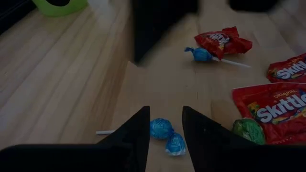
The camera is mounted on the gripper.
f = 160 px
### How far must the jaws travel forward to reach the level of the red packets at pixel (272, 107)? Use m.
~0.043 m.

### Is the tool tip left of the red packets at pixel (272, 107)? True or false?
True.

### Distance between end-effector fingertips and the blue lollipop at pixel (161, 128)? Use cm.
~4.3 cm.

